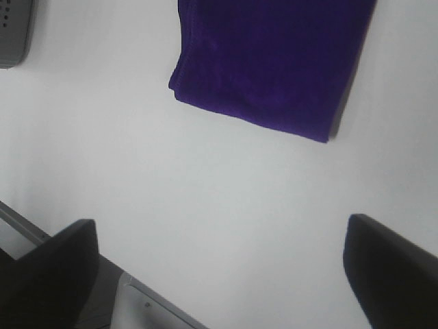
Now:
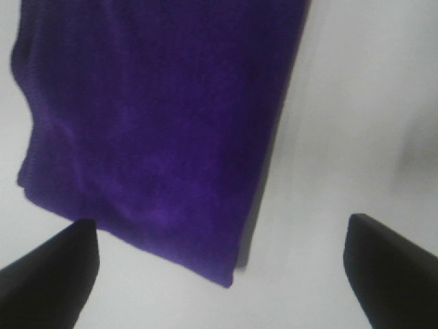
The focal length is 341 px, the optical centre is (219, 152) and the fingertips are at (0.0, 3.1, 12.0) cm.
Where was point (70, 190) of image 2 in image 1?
[209, 88]
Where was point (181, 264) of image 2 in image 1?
[290, 132]
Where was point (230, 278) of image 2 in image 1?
[326, 138]
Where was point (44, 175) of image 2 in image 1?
[190, 78]
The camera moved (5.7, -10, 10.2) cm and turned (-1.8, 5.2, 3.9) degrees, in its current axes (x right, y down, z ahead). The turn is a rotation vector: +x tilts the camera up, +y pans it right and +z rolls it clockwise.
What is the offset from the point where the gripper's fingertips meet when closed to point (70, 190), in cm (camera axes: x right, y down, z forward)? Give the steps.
In image 1: (209, 88)
Lens distortion: small
Without the rotation = (209, 88) rotated by (1.8, -5.2, -3.9) degrees = (173, 78)
Shift in y = 78 - 190 = -112 px
Pixels from centre = 78 - 152 = -74 px
Depth = (focal length × move down - pixels from centre × move ahead) / shift = (341 × (-10) - (-74) × 10.2) / (-112) = (-3410 - (-754.8)) / (-112) = -2655.2 / (-112) = 23.7 cm
Right of the camera ≈ -10.2 cm
Down from the camera ≈ 2.6 cm
Offset = (right, down, depth) - fingertips = (-10.2, 2.6, 23.7) - (0.0, 3.1, 12.0) = (-10.2, -0.5, 11.7) cm
Between the fingers? no
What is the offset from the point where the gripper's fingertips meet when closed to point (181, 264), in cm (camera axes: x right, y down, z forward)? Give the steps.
In image 1: (290, 132)
Lens distortion: small
Without the rotation = (290, 132) rotated by (1.8, -5.2, -3.9) degrees = (257, 118)
Shift in y = 118 - 264 = -146 px
Pixels from centre = 118 - 152 = -34 px
Depth = (focal length × move down - pixels from centre × move ahead) / shift = (341 × (-10) - (-34) × 10.2) / (-146) = (-3410 - (-346.8)) / (-146) = -3063.2 / (-146) = 21.0 cm
Right of the camera = (x - centre x) × depth / focal length = (181 - 219) × 21.0 / 341 = -2.3 cm
Down from the camera = (y - centre y) × depth / focal length = (264 - 152) × 21.0 / 341 = 6.9 cm
Offset = (right, down, depth) - fingertips = (-2.3, 6.9, 21.0) - (0.0, 3.1, 12.0) = (-2.3, 3.8, 9.0) cm
Between the fingers? no
